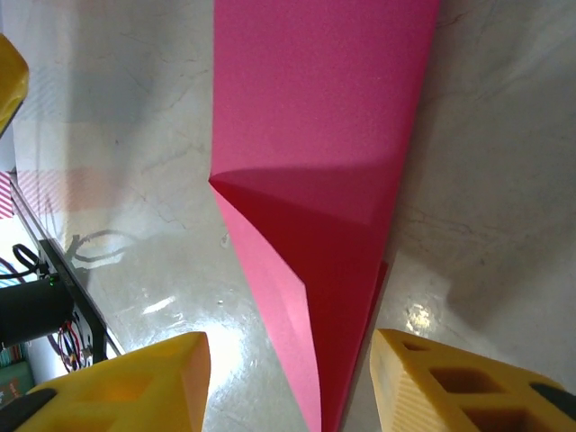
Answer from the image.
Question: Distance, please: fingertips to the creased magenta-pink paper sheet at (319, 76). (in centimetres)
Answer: 8.6 centimetres

